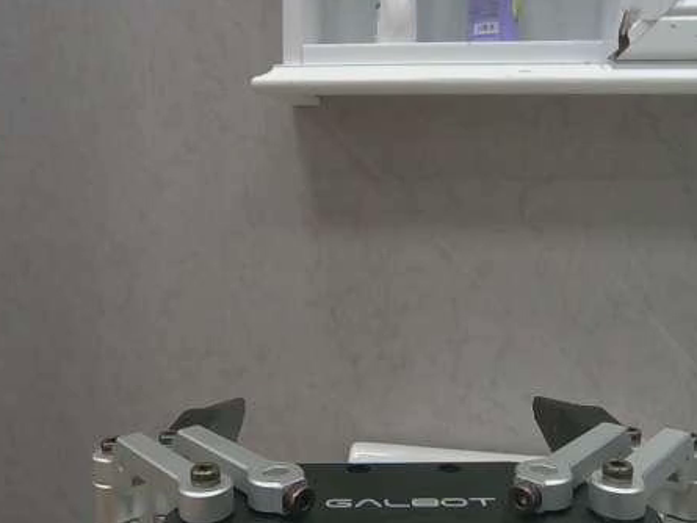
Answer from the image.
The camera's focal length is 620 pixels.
the spot at 299,44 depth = 21 inches.
further back: the spot at 492,35 or the spot at 127,265 = The spot at 127,265.
deeper of the spot at 392,456 and the spot at 2,429 = The spot at 2,429.
estimated depth of the spot at 455,163 = 24 inches.
spatial distance the spot at 127,265 to the spot at 455,163 = 15 inches.
the spot at 182,364 range from camera = 28 inches.
